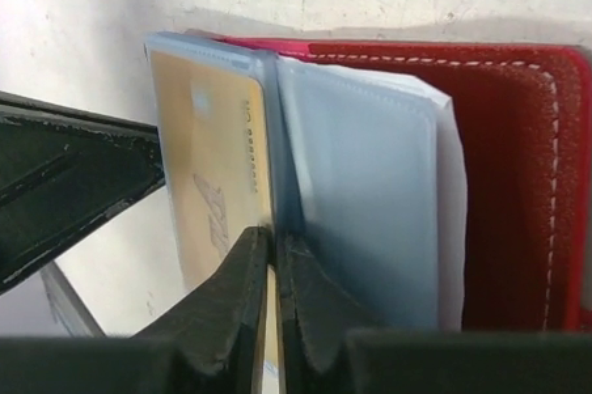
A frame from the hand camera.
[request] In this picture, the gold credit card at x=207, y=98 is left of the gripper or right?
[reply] Left
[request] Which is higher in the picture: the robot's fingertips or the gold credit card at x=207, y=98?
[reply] The gold credit card at x=207, y=98
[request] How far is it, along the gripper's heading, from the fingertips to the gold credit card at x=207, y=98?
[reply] 2.8cm
